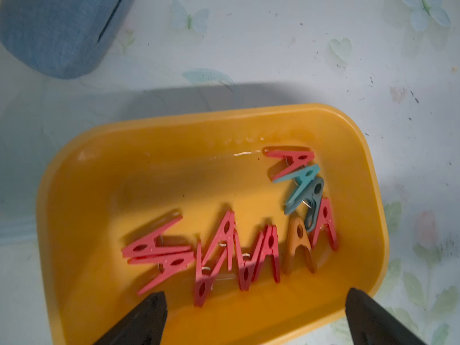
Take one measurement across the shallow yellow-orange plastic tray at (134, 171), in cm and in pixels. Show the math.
Real size ~ 24.4 cm
Edges: (39, 246), (383, 215)
Apparent size = sqrt((383 - 39)**2 + (246 - 215)**2) = 345 px
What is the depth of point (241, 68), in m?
0.22
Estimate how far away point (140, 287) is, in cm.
17.6
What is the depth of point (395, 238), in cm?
25.4
